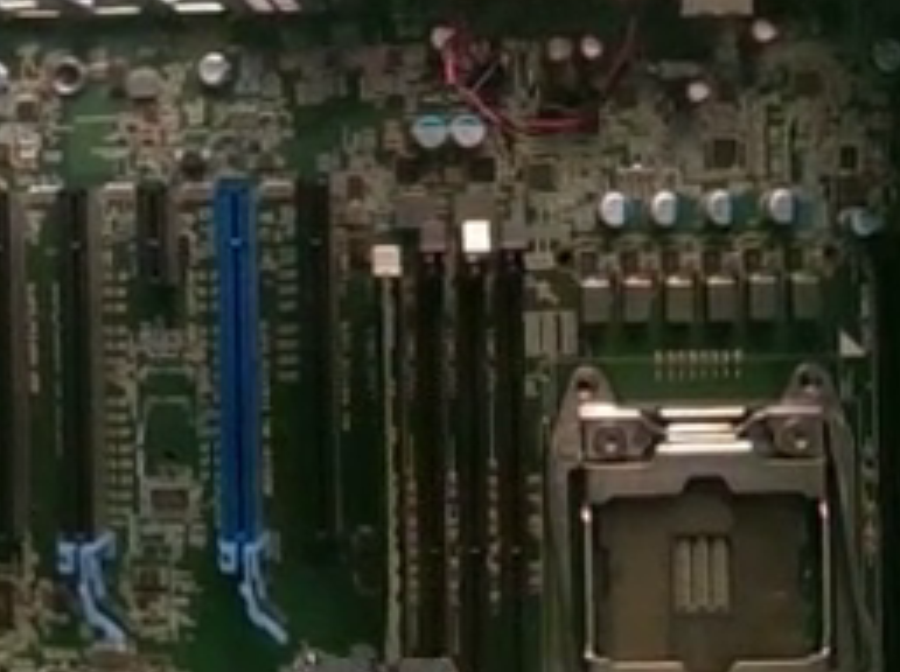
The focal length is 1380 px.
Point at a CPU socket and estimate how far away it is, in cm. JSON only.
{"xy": [712, 610], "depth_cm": 34.5}
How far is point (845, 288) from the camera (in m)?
0.347
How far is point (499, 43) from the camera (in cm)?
35.2
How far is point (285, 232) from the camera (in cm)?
35.6
